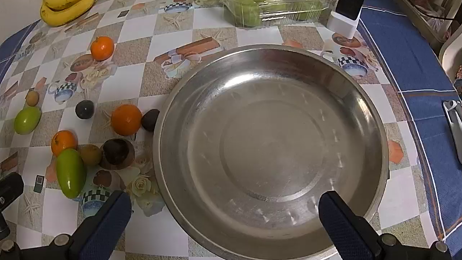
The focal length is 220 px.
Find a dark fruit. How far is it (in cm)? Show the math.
Pixel: (149, 119)
Edge pixels: (145, 130), (152, 109)
Size in pixels = √((152 - 145)² + (130 - 109)²) = 22 px
Real size ≈ 2.5 cm
Distance from the camera = focal length × real size / size in pixels = 220 × 2.5 / 22 = 25.0 cm
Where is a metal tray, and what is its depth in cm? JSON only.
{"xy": [261, 129], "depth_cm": 23.6}
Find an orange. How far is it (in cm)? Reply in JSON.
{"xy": [125, 117], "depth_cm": 22.1}
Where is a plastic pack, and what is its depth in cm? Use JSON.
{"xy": [289, 3], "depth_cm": 28.1}
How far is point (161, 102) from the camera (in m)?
0.262
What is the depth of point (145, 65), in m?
0.293
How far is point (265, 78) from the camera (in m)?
0.262
